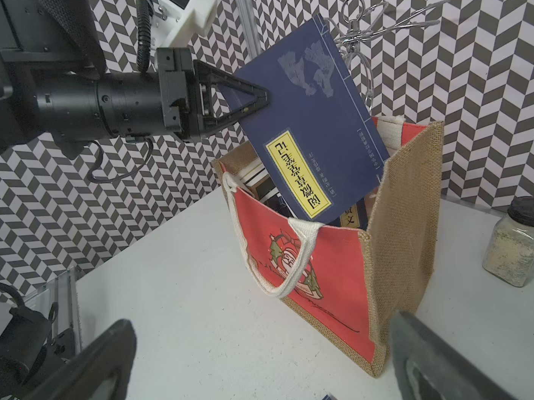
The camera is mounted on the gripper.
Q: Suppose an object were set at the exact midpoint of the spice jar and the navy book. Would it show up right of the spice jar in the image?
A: No
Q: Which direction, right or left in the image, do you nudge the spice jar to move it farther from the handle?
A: Right
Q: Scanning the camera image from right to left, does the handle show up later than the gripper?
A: No
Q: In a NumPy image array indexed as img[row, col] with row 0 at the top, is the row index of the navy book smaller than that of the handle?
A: Yes
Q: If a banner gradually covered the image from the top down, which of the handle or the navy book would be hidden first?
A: The navy book
